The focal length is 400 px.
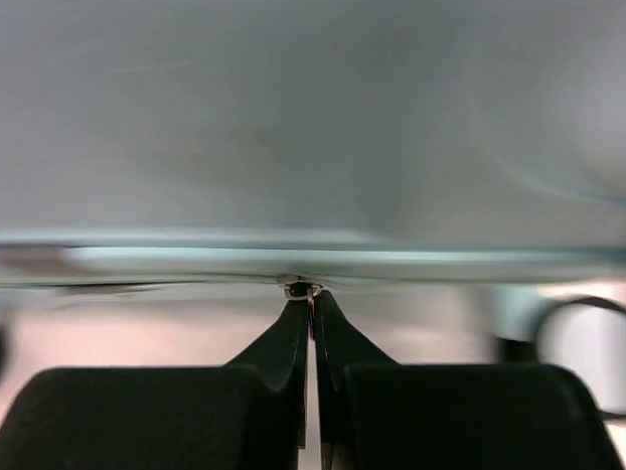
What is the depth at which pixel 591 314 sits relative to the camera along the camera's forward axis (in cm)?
22.6

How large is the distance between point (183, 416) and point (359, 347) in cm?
6.2

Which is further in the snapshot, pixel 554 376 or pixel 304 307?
pixel 304 307

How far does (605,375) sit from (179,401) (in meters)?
0.254

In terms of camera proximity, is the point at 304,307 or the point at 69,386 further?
the point at 304,307

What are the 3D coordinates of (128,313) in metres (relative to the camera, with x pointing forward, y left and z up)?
(0.281, 0.131, -0.056)

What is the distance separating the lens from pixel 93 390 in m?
0.033

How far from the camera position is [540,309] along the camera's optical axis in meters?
0.231

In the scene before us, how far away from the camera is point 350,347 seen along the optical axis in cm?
8.8

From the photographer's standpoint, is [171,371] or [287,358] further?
[287,358]

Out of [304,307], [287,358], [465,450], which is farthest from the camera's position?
[304,307]

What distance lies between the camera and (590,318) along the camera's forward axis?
0.739 feet

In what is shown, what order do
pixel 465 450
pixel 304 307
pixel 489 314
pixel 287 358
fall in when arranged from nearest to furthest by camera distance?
pixel 465 450 < pixel 287 358 < pixel 304 307 < pixel 489 314

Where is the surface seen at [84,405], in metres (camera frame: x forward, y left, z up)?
(0.032, 0.019, -0.014)

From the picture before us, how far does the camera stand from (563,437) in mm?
30

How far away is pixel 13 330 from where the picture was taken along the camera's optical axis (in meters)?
0.282

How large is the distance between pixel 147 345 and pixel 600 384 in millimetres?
275

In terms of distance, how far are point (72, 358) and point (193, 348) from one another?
0.086m

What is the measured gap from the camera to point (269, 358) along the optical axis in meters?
0.083

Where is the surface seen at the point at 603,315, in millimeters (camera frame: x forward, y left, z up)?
(225, -170, -47)

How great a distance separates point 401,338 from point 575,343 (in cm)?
9.8

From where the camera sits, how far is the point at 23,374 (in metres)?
0.267

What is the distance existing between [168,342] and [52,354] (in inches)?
3.16
